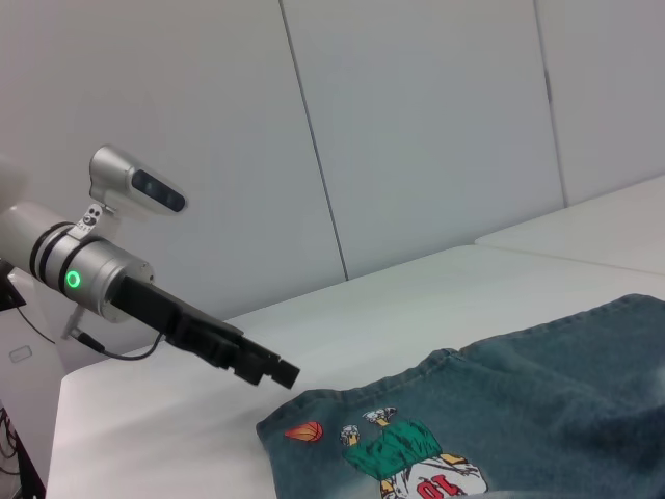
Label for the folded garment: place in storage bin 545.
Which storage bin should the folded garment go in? Storage bin 545.
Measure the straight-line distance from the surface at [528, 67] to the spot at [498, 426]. Around 713mm.
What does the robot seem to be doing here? It seems to be getting ready to handle or fold a piece of fabric laid out on a white table.
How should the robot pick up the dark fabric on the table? It should pinch the fabric gently by its edge and lift slowly so that it doesn't bunch up.
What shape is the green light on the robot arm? The green light is shaped like a ring.
